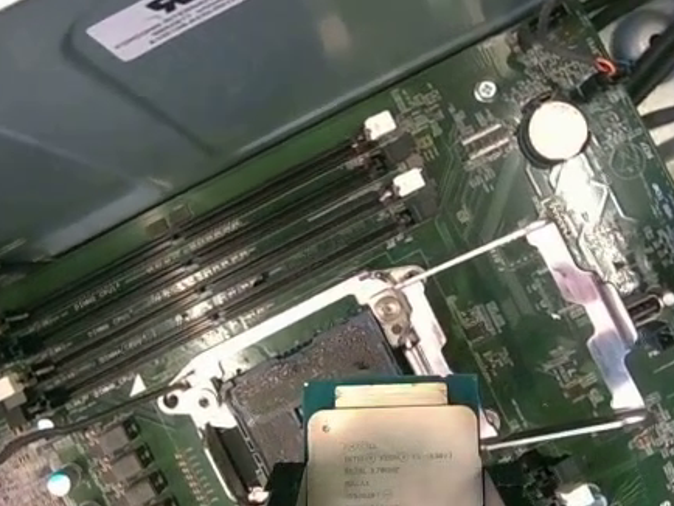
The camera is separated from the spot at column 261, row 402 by 21.1 centimeters.
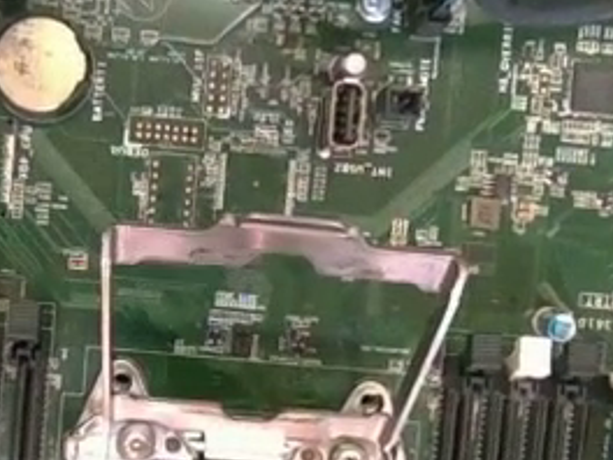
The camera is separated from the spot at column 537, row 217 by 21.3 centimeters.
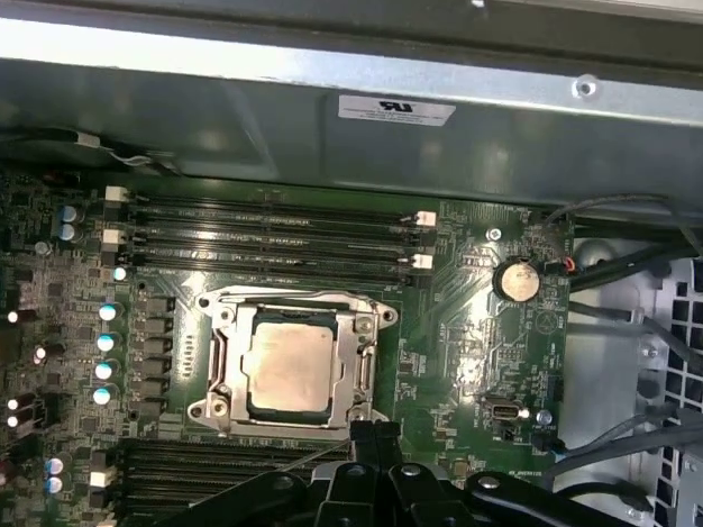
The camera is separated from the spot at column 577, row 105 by 8.4 centimeters.
